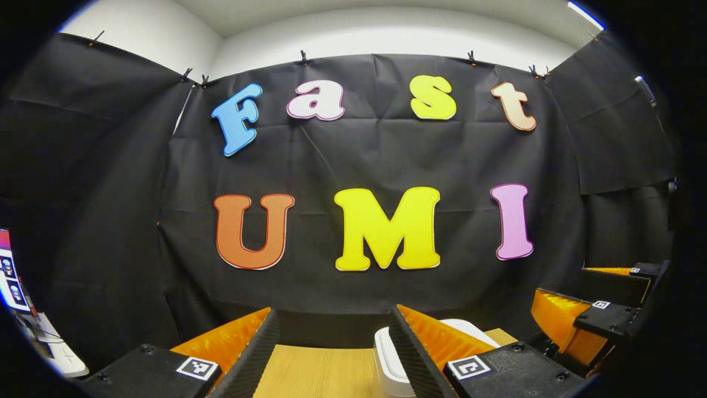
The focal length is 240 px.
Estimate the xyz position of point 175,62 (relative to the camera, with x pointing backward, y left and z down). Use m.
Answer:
(-0.779, 0.928, -0.865)

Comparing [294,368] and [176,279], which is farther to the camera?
[176,279]

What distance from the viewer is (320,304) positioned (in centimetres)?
76.4

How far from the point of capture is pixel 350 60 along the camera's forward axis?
0.959 m

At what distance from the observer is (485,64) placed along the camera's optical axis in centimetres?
90.5

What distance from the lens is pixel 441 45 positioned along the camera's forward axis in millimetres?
1077

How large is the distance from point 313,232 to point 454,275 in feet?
1.781

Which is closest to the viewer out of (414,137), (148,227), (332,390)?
(332,390)

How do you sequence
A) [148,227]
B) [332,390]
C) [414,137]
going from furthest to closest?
[414,137] > [148,227] > [332,390]

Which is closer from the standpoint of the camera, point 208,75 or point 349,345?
point 349,345

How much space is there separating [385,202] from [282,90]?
0.729 metres

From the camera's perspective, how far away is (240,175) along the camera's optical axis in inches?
33.97

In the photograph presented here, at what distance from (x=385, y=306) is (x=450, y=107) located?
0.973m

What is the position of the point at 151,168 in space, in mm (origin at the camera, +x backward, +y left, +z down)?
(-623, 735, -144)

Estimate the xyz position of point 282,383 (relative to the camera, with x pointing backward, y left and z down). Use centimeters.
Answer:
(-35.1, 15.2, 46.4)

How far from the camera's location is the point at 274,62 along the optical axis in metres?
1.016

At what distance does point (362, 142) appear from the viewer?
889 millimetres

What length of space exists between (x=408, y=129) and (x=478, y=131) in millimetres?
306

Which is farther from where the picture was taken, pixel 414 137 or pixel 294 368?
pixel 414 137

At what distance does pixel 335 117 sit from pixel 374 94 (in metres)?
0.212

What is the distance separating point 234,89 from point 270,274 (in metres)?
0.991

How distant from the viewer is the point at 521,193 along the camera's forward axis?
76.4 centimetres

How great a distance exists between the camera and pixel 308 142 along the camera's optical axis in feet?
2.928
